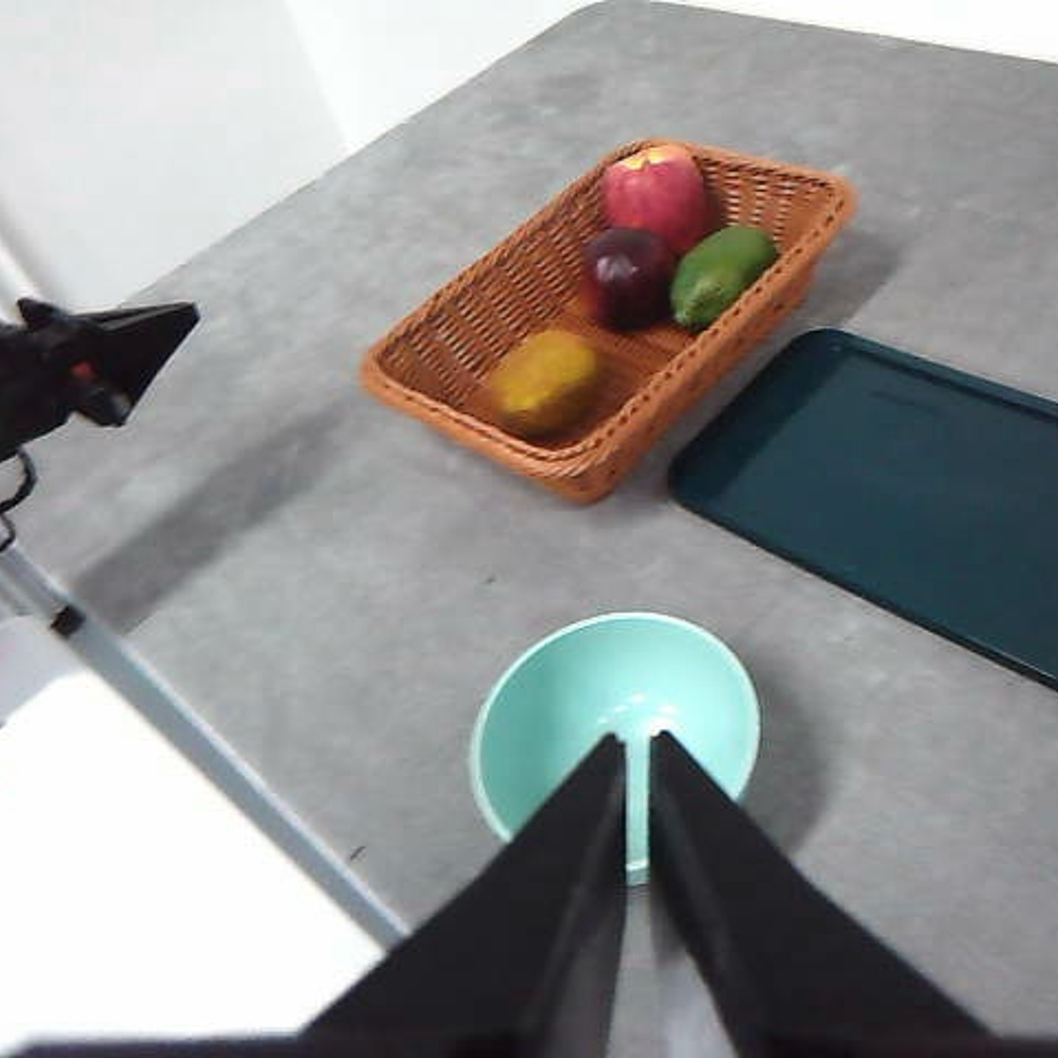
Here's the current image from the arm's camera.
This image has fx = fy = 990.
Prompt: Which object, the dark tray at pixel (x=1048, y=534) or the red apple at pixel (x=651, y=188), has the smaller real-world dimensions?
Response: red apple

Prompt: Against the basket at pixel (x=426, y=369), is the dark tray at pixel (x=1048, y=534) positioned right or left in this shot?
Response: right

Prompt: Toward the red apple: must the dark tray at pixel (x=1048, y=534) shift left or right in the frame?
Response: left

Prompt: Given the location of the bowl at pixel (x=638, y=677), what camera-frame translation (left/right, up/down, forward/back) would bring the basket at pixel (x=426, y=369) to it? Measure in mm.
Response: 131 to the right, 167 down and 169 back

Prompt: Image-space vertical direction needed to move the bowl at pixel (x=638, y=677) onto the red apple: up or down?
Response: up

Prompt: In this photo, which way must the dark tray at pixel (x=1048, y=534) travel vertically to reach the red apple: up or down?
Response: up

